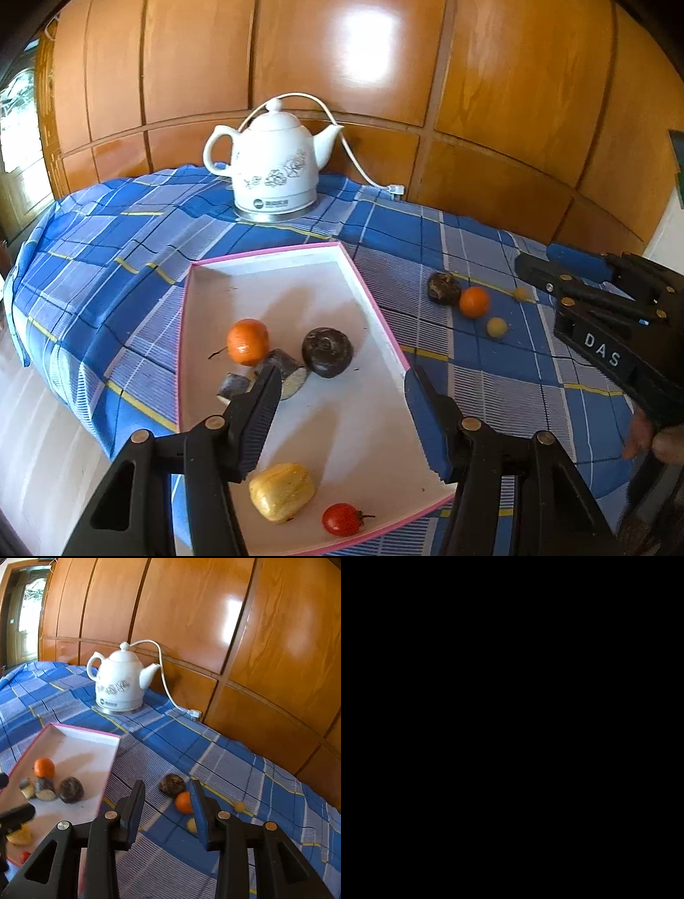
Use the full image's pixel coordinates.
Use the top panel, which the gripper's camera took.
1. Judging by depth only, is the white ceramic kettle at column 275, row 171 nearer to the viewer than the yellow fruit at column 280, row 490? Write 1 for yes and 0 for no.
0
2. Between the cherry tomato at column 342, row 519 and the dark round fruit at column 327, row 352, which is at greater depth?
dark round fruit
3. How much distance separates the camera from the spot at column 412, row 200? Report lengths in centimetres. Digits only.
56.7
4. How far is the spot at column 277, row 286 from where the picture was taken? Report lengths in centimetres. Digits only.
30.4
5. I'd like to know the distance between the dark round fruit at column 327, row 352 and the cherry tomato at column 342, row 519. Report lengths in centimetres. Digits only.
13.5
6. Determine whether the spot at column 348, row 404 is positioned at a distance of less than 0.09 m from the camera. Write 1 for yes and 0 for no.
0
